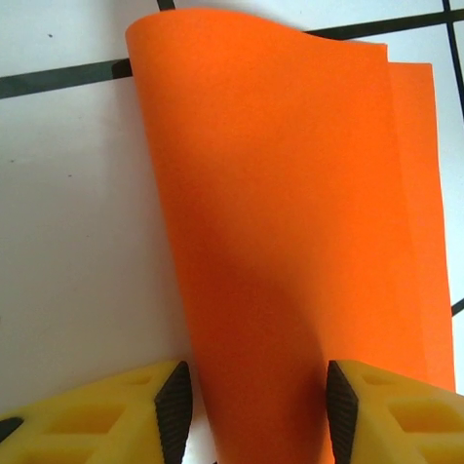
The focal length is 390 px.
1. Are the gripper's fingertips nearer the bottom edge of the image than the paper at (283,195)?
Yes.
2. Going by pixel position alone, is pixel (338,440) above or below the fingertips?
Below.
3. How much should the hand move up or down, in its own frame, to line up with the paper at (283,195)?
3.9 cm up.
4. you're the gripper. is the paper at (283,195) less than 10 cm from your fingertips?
Yes.
